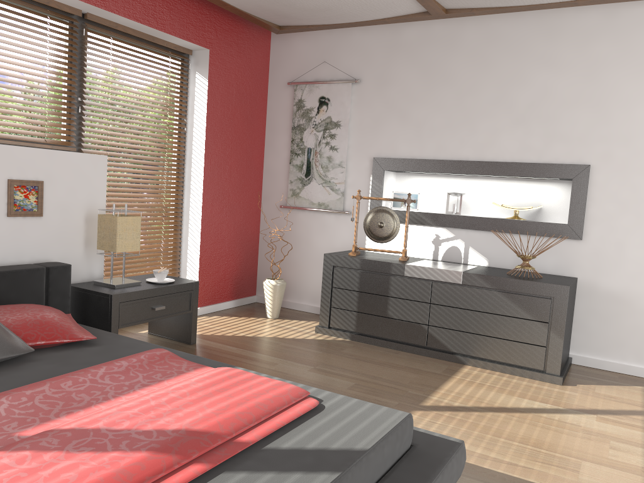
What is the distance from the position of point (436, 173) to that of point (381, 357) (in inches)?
60.9

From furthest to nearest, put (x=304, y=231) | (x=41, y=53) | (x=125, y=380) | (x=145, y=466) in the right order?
(x=304, y=231)
(x=41, y=53)
(x=125, y=380)
(x=145, y=466)

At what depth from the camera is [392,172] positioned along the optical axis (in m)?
4.64

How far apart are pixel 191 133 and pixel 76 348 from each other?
2.39 metres

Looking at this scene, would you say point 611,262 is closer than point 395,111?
Yes

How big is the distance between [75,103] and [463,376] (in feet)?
9.87

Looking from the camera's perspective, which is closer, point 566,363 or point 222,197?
point 566,363

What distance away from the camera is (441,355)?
3.74m

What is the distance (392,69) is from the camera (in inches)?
175

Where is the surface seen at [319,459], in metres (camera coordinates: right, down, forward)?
(-0.01, 0.63, 1.60)

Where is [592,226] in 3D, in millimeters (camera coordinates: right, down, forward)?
(1833, -100, 3776)

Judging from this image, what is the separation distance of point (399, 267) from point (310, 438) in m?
2.27

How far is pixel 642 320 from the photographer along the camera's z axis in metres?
3.66

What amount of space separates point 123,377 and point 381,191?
2.88 meters

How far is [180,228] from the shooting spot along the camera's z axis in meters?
4.49

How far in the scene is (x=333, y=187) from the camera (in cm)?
473

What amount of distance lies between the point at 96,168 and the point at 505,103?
9.28 ft

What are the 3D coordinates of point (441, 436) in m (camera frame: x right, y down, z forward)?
(0.45, 0.73, 2.10)

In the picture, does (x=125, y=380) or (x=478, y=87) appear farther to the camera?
(x=478, y=87)

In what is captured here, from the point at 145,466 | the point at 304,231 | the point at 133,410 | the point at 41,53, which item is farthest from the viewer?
the point at 304,231

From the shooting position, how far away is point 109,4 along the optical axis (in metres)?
3.50

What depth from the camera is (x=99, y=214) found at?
10.9 feet

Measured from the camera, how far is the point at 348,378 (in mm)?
3236
